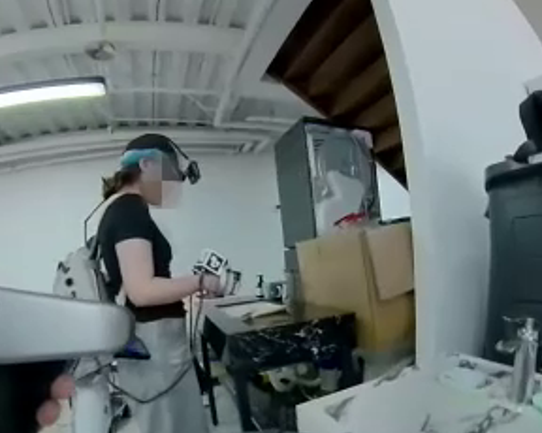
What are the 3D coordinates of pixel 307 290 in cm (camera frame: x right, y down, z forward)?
(17.6, 35.2, 132.4)

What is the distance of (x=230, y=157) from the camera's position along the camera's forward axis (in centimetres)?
353.7

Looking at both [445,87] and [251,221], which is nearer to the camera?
[445,87]

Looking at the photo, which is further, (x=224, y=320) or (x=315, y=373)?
(x=315, y=373)

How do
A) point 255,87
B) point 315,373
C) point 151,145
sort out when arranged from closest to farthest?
point 151,145 → point 315,373 → point 255,87

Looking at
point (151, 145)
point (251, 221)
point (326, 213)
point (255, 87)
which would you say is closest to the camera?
point (151, 145)

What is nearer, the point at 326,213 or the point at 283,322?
the point at 283,322

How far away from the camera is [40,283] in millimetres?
2460

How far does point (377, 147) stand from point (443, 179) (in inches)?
68.82

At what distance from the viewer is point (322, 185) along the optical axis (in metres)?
1.808

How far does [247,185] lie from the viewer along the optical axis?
138.85 inches

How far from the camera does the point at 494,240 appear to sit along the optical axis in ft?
2.577

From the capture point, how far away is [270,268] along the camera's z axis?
3372 mm

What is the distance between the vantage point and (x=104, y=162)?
115.42 inches

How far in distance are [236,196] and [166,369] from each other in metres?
2.756

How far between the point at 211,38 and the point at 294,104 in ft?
3.848

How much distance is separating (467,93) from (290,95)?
67.73 inches

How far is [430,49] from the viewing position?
1.107m

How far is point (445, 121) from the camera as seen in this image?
3.432ft

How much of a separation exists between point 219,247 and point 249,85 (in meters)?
1.729

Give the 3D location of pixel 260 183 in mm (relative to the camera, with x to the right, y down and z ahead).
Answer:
(-127, -405, 3573)

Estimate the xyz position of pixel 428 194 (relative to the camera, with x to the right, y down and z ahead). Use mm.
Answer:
(547, -98, 941)

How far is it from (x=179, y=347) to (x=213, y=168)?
9.193 ft
